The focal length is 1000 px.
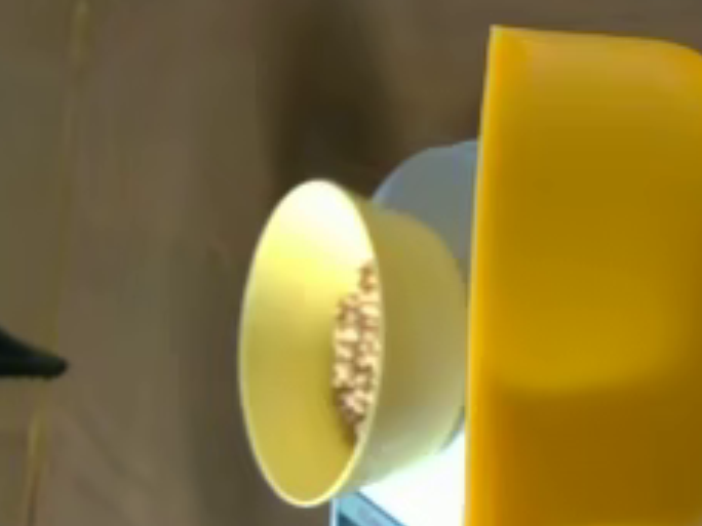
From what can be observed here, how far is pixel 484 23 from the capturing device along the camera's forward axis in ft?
1.429

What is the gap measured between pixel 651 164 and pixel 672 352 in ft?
0.062

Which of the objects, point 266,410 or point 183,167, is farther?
point 183,167

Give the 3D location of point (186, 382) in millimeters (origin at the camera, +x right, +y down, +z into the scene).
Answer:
(-116, 87, 721)

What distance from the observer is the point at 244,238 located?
649 millimetres

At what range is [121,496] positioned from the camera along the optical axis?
845mm

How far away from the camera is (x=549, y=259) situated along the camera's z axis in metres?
0.095

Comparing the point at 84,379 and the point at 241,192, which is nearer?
the point at 241,192

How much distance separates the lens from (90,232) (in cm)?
98.2

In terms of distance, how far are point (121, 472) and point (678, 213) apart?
0.805 m

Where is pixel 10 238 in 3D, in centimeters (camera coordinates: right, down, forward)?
(-34.4, -2.2, 106.1)

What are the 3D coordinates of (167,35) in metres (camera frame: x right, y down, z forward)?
(-0.142, -0.177, 0.823)

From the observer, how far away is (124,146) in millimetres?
906

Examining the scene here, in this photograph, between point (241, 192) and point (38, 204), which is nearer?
point (241, 192)

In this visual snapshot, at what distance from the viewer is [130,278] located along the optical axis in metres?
0.860

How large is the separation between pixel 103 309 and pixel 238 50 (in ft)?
1.115

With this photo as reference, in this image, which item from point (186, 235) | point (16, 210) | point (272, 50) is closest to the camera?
point (272, 50)

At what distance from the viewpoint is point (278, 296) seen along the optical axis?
42.2 cm

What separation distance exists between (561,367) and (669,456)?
1.5 centimetres

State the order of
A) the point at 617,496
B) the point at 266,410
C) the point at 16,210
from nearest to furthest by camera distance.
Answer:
1. the point at 617,496
2. the point at 266,410
3. the point at 16,210

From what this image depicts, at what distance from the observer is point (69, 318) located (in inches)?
40.72

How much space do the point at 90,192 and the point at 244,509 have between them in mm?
472

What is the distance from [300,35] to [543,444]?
1.755ft
